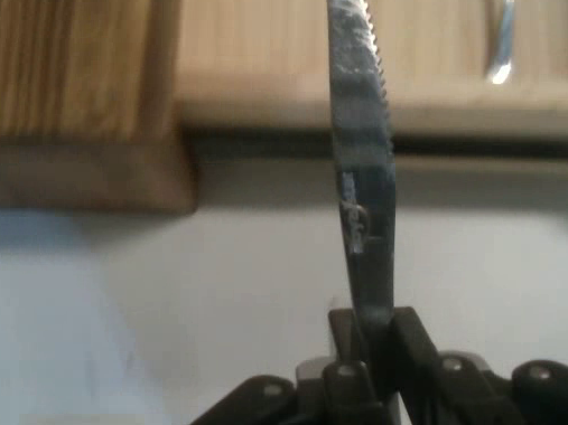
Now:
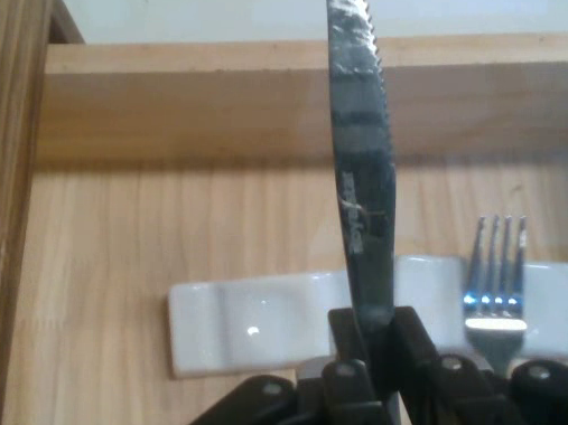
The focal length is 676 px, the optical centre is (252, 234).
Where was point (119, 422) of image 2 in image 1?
out of view
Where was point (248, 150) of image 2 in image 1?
out of view
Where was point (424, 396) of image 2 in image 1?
on the gripper
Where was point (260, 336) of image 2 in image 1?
out of view
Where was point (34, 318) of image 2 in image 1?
out of view
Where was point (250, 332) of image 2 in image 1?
out of view
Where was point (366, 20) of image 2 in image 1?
moved
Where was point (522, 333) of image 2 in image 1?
out of view
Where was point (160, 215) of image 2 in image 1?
out of view
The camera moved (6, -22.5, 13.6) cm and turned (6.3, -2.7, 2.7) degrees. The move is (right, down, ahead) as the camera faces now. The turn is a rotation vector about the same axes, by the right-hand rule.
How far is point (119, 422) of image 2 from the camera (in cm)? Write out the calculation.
In image 1: out of view, so can't triangulate
Depth ≈ 34.2 cm
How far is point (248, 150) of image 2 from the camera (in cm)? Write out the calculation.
In image 1: out of view, so can't triangulate
Depth ≈ 37.6 cm
